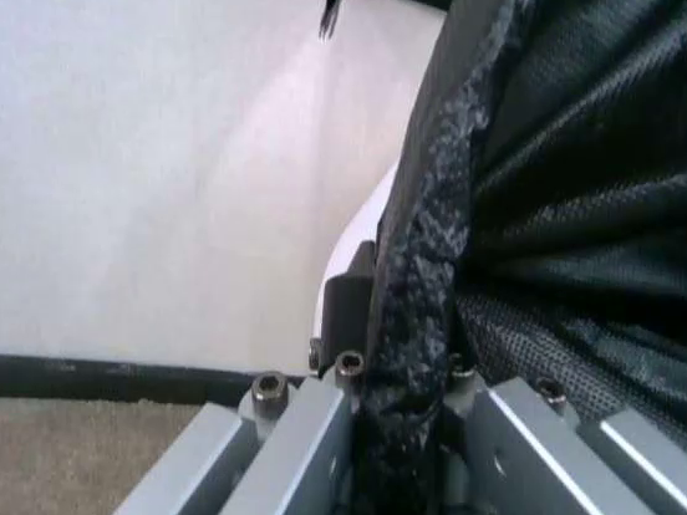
**The surface at (314, 106) vs the surface at (3, 416), which is nearer the lens? Use a full sentence.**
The nearer to the camera, of the surface at (314, 106) and the surface at (3, 416), is the surface at (314, 106).

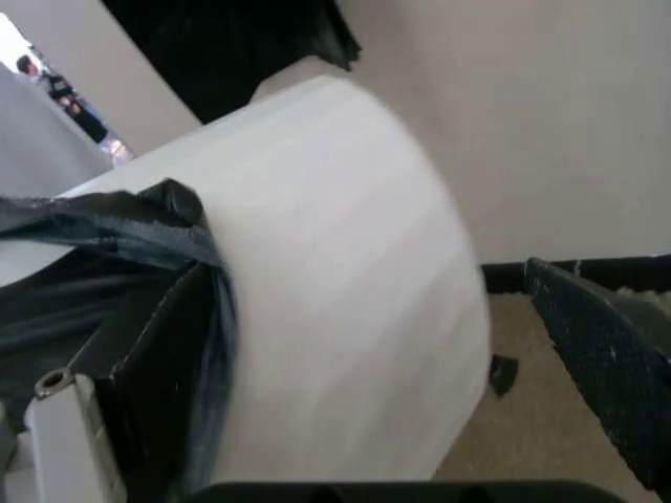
**The surface at (310, 47) vs the surface at (149, 143), which is nearer the lens? Use a full sentence.**
The nearer to the camera, of the surface at (310, 47) and the surface at (149, 143), is the surface at (310, 47).

